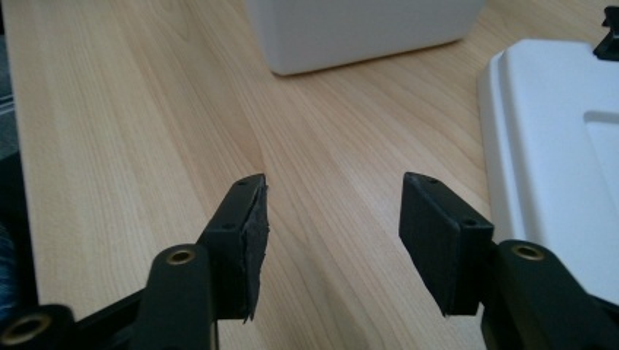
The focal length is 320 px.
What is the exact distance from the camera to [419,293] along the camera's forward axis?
14.4 centimetres

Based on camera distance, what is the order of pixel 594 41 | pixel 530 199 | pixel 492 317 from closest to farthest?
1. pixel 492 317
2. pixel 530 199
3. pixel 594 41

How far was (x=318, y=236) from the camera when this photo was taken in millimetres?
159

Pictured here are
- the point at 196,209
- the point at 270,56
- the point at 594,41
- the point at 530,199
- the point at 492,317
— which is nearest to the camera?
the point at 492,317

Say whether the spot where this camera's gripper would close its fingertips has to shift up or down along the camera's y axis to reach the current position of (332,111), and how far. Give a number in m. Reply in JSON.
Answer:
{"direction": "up", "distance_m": 0.047}

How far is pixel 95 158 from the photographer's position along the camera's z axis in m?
0.189

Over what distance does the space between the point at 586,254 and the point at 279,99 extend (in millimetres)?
176

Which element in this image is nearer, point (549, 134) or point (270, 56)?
point (549, 134)

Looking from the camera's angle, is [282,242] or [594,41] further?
[594,41]

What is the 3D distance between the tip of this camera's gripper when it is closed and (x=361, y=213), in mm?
58

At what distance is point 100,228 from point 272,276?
0.312 feet

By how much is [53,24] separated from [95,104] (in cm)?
12.0

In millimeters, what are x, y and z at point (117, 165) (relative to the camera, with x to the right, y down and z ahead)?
(-113, -5, 186)

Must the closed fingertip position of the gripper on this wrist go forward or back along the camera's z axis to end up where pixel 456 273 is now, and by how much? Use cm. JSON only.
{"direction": "back", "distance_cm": 4.1}

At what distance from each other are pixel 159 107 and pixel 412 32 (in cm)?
17.6

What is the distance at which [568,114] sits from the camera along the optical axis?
0.163 m

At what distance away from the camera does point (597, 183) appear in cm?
14.2

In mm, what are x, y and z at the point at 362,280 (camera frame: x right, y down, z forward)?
(25, 49, 147)

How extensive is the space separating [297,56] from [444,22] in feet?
0.338

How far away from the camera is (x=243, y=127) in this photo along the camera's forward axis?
0.654 feet

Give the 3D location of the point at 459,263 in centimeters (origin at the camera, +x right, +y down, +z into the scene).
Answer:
(3.4, 2.0, 7.1)

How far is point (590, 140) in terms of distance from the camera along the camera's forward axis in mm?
154

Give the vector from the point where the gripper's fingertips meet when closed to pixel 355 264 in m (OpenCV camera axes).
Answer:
(0.013, 0.036, 0.039)

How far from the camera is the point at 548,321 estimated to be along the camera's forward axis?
51 mm

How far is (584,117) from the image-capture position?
165mm

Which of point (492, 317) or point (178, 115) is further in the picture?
point (178, 115)

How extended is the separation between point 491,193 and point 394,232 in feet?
0.191
